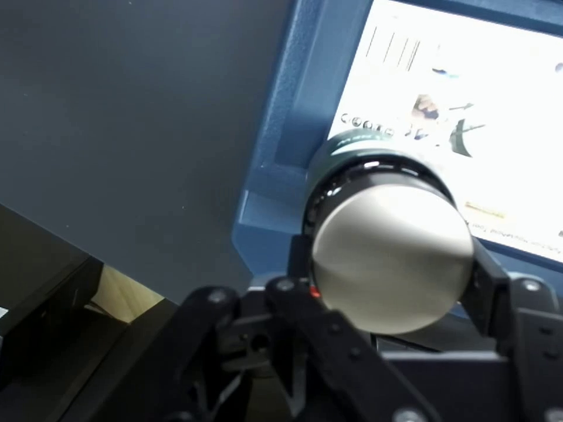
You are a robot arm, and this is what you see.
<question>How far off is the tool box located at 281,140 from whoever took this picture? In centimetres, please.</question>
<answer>The camera is 24.8 centimeters from the tool box located at 281,140.</answer>
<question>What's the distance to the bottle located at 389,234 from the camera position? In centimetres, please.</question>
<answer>Approximately 13.8 centimeters.</answer>
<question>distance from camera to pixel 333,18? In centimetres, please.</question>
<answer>About 22.2 centimeters from the camera.</answer>
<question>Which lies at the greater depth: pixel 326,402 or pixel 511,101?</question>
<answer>I think pixel 511,101.</answer>
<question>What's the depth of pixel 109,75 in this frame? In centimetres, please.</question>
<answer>The depth is 33.9 centimeters.</answer>
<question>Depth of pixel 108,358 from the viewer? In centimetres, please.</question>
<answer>About 119.1 centimeters.</answer>
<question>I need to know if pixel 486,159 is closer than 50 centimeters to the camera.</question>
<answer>Yep</answer>
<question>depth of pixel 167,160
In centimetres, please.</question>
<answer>I'd say 35.8 centimeters.</answer>
